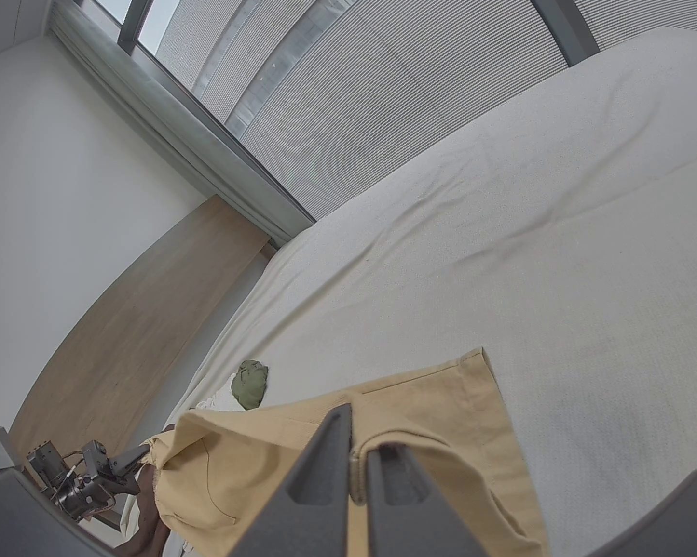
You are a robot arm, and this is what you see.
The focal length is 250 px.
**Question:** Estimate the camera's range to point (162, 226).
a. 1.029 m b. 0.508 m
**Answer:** a.

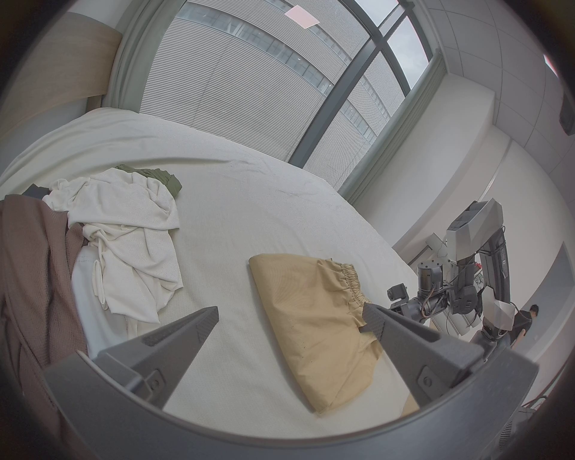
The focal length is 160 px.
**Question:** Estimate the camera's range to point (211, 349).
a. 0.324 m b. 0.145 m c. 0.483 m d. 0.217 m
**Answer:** b.

